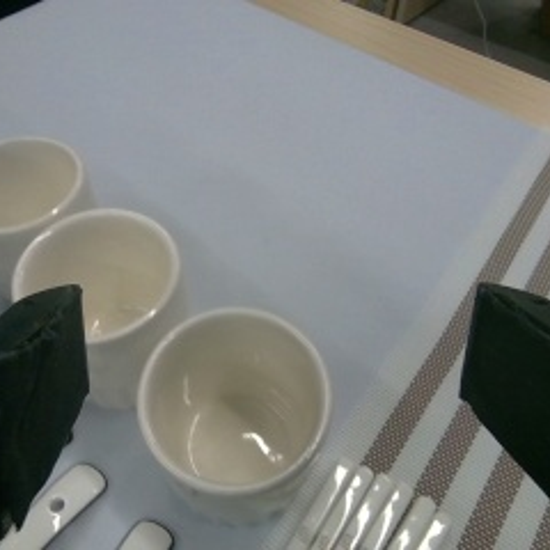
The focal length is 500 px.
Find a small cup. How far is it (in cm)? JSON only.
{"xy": [234, 390], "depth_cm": 21.4}
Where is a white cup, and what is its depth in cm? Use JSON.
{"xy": [106, 250], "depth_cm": 21.5}
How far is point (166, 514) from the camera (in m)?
0.201
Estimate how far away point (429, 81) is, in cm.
36.9
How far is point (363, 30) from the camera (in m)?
0.428
